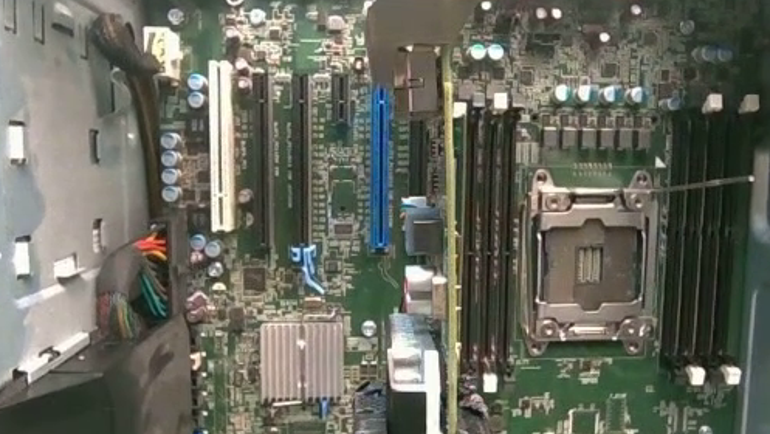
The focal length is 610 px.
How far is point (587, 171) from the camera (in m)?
0.330
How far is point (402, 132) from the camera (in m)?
0.322
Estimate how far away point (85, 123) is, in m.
0.250
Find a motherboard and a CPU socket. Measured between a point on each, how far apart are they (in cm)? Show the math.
Motherboard: pixel (603, 109), depth: about 32.6 cm
CPU socket: pixel (586, 268), depth: about 33.3 cm
Gap in the image plane: about 8.6 cm
Depth gap = 33.3 - 32.6 = 0.7 cm
Straight-line distance = sqrt(gap in the image plane^2 + depth gap^2) = sqrt(8.6^2 + 0.7^2) = 8.6 cm
